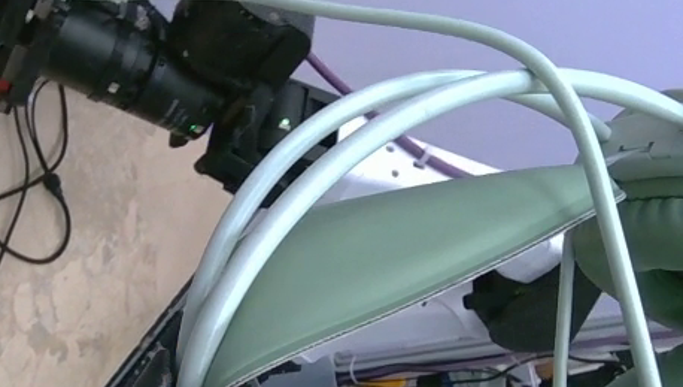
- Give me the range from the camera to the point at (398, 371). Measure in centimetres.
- Roughly 93.8 centimetres
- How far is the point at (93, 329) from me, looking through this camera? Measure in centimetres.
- Roughly 59.8 centimetres
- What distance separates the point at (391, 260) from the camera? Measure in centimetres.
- Roughly 12.6 centimetres
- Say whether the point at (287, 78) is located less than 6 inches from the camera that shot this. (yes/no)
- No
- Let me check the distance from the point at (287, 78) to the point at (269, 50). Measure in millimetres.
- Roughly 28 millimetres
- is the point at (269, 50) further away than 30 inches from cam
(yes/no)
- No
